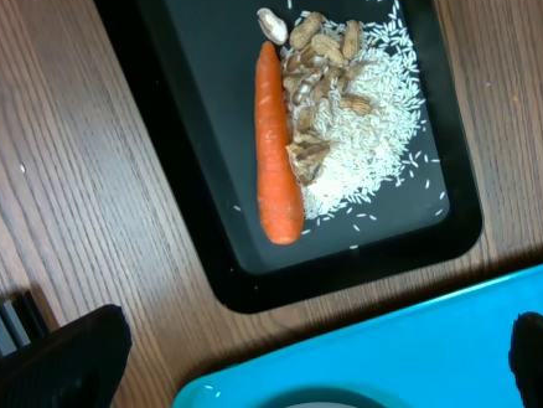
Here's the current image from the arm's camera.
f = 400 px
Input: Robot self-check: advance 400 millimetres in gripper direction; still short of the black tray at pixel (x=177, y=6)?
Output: no
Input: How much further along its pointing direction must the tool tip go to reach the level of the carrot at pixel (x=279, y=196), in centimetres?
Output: about 16.6 centimetres
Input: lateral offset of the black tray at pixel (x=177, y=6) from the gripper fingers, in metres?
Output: 0.096 metres left
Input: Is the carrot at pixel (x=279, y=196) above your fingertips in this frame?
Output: yes
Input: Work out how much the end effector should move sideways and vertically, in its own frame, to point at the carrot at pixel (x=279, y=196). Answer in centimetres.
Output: 2.8 centimetres left / 5.2 centimetres down
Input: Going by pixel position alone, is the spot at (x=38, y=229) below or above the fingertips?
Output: above
